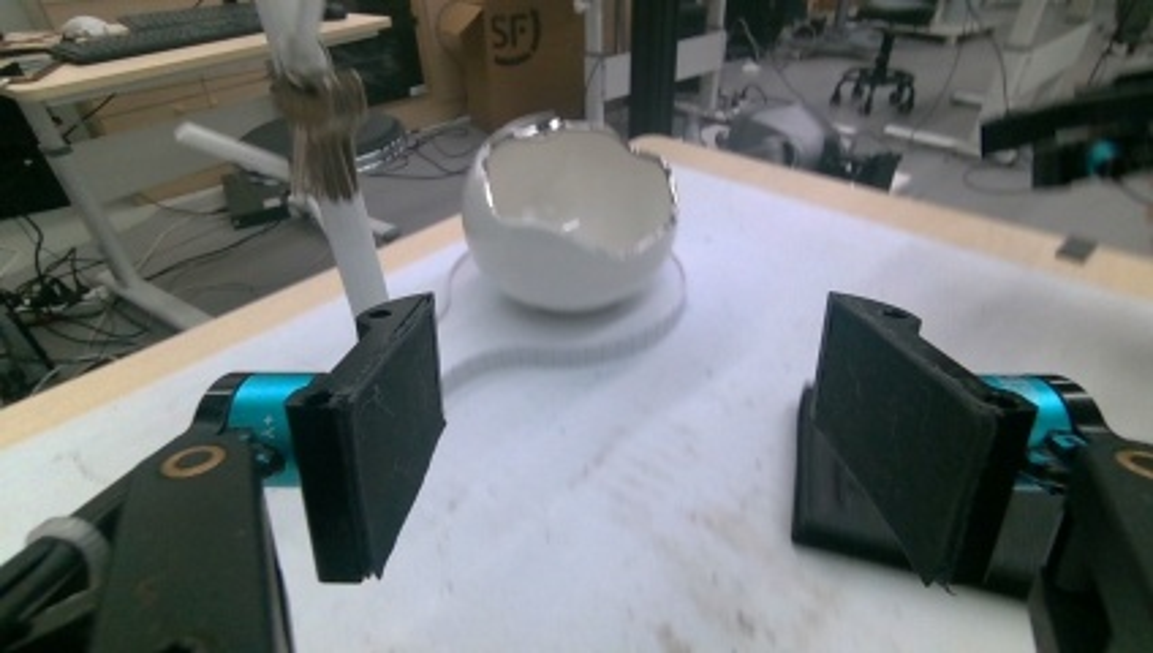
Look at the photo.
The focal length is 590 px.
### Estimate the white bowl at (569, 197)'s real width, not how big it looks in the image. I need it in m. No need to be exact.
Approximately 0.12 metres

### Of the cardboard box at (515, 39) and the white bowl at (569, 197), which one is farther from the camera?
The cardboard box

